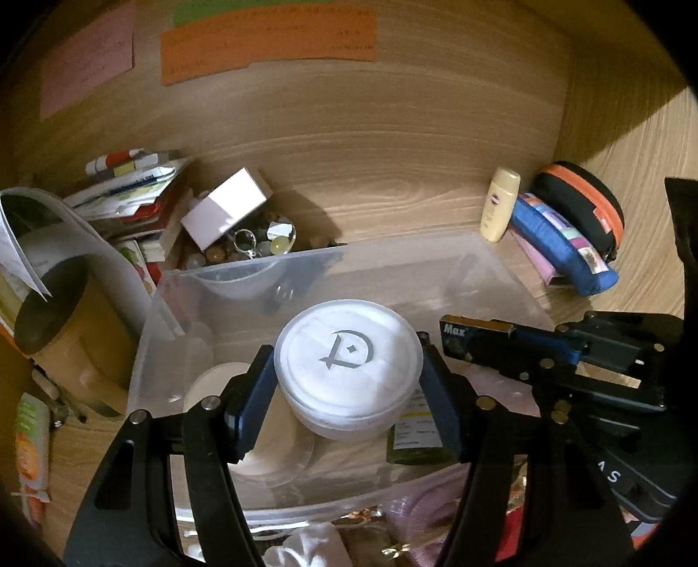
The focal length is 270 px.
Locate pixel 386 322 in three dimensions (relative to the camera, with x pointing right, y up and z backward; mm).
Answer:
(17, -18, -121)

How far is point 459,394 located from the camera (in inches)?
3.13

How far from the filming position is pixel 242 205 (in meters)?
0.193

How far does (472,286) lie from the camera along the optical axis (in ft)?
0.727

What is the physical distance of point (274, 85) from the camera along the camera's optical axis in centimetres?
19.2

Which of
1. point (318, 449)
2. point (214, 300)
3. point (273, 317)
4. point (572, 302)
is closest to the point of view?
point (318, 449)

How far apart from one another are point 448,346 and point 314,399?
0.299ft

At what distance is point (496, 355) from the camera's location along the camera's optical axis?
12.1cm

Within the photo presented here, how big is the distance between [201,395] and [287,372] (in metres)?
0.052

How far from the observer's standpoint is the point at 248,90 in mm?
188

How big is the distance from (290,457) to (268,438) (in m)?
0.026

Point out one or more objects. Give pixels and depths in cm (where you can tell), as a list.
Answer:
- round white jar (348,364): 10.4 cm
- clear plastic bin (244,279)
- cream bottle (500,205): 29.2 cm
- black-orange case (585,205)
- green labelled bottle (415,441): 12.3 cm
- white lid (214,380): 11.5 cm

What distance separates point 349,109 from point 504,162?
231mm

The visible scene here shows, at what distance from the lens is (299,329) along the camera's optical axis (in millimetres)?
116

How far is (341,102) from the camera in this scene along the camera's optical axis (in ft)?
0.719

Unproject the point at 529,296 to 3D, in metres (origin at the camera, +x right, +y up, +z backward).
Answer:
(0.126, -0.010, -0.156)

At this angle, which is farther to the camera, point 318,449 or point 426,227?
point 426,227

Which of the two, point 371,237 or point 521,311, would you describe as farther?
point 371,237
